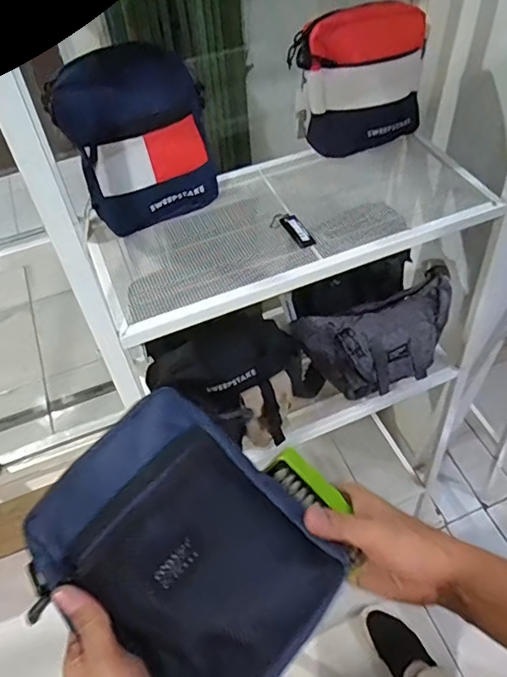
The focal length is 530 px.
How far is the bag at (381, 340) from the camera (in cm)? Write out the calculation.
Opposite edges: (299, 347), (451, 286)
True span ≈ 28.9 cm
Span in the image = √((451 − 299)² + (347 − 286)²) = 164 px
Distance = focal length × true span / span in the image = 530 × 28.9 / 164 = 93.4 cm
